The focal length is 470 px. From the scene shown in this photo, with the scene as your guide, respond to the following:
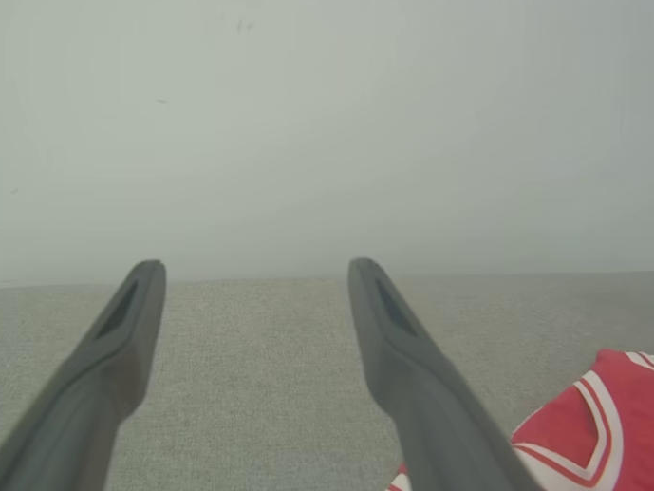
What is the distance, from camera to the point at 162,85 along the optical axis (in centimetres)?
56.1

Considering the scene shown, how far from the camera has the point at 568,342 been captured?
15.86 inches

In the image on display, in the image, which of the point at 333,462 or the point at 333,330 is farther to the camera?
the point at 333,330

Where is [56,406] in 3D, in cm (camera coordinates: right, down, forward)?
(-4.1, 2.4, 6.5)

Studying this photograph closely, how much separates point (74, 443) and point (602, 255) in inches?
34.23

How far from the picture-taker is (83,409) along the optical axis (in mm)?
66

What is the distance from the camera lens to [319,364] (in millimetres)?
350

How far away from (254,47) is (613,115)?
517 millimetres

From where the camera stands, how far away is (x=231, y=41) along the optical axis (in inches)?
21.92

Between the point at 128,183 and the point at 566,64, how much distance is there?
61.1 cm

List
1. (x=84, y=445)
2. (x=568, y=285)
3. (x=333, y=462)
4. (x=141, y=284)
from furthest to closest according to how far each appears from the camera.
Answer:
(x=568, y=285)
(x=333, y=462)
(x=141, y=284)
(x=84, y=445)

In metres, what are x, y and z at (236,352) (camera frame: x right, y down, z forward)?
(-0.070, 0.084, 0.356)

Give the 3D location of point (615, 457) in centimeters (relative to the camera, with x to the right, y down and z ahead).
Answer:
(15.8, 11.6, 26.8)

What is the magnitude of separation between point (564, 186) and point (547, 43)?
210mm

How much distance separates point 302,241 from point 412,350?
0.60 meters

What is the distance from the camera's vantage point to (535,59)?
64.2 centimetres

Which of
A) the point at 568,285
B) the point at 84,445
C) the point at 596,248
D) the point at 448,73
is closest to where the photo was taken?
the point at 84,445

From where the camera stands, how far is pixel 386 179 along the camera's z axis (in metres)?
0.67

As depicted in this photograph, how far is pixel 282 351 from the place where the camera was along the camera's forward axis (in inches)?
14.17

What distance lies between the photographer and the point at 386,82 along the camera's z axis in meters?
0.61

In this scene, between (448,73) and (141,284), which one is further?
(448,73)

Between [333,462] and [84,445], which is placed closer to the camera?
[84,445]

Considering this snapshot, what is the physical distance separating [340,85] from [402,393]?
0.57 meters
